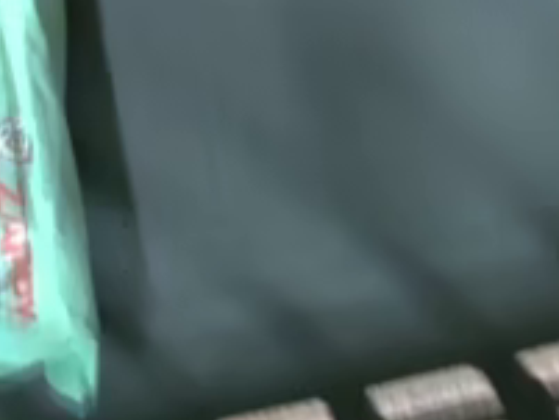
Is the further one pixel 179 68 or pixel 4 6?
pixel 179 68

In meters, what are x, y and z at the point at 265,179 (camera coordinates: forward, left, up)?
(0.218, 0.004, 0.007)

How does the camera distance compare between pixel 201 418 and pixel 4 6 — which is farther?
pixel 201 418

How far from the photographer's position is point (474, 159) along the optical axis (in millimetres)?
224

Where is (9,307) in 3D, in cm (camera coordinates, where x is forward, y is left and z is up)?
(19.2, 5.9, -2.1)

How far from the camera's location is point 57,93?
0.620ft

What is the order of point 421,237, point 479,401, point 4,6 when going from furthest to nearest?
point 421,237 > point 479,401 > point 4,6

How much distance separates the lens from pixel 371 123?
21.8cm

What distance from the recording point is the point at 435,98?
8.63 inches

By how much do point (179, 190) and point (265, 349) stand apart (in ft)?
0.15

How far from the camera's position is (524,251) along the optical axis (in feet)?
0.75

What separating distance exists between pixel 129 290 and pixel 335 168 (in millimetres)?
58

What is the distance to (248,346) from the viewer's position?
0.23m

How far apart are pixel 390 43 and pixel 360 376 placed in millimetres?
80

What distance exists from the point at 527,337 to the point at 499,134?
0.05 meters

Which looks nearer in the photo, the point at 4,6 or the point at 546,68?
the point at 4,6

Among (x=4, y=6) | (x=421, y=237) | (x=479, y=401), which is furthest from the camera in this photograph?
(x=421, y=237)

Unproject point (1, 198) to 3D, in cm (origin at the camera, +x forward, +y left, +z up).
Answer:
(18.6, 5.9, 0.2)

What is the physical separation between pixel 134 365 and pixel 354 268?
5.9 centimetres

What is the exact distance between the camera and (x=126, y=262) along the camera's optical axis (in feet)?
0.71

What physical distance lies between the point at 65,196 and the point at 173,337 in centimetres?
5.0

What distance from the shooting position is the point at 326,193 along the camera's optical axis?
22.1cm

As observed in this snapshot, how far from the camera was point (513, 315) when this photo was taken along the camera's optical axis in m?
0.23
